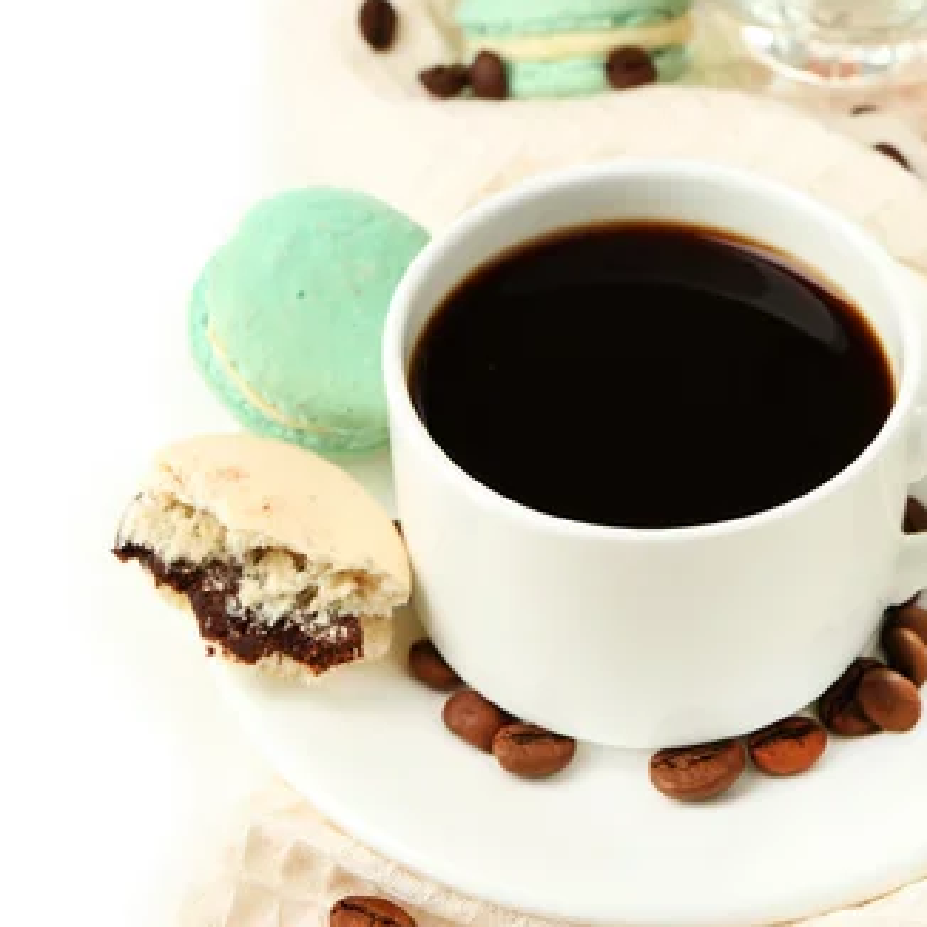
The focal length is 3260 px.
How far does the macaron near <268, 553> lie from the point of view of this shot, in cm? Just the number.
=> 47.6
how far apart the white ceramic mug near <709, 578> and the white saucer near <763, 823>
Answer in cm. Just the number.
=> 4.0
Between the spot at pixel <826, 703> and the macaron near <268, 553>, how far is it, in cm? Just the number.
=> 8.6
depth of the white ceramic mug
Answer in cm. Just the number.
=> 45.7
Give the depth of the white saucer relative to the camera. Answer in cm. Just the number.
=> 47.1
What's the depth of the spot at pixel <826, 703> in this frame, in cm? Just the number.
=> 48.6
Estimate the distance from the camera to the spot at pixel <228, 302>. Answer in cm. Just the number.
=> 51.2
